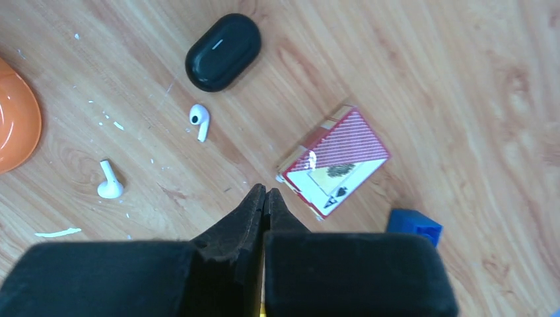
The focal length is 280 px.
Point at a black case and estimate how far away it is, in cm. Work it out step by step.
Position in the image: (222, 53)
Edges: (193, 83), (254, 22)
Apparent size = sqrt((254 - 193)^2 + (83 - 22)^2) = 86 px
Physical size: about 6.6 cm
Depth = focal length * physical size / apparent size = 280 * 6.6 / 86 = 21.5 cm
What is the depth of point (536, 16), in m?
0.293
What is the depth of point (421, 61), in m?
0.276
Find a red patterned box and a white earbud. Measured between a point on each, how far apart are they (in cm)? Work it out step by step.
Red patterned box: at (339, 155), depth: about 25.8 cm
White earbud: at (199, 115), depth: about 23.5 cm
Gap in the image plane: about 12.5 cm
Depth gap = 25.8 - 23.5 = 2.3 cm
Total distance = sqrt(gap in the image plane^2 + depth gap^2) = sqrt(12.5^2 + 2.3^2) = 12.7 cm
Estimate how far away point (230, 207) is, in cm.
26.9
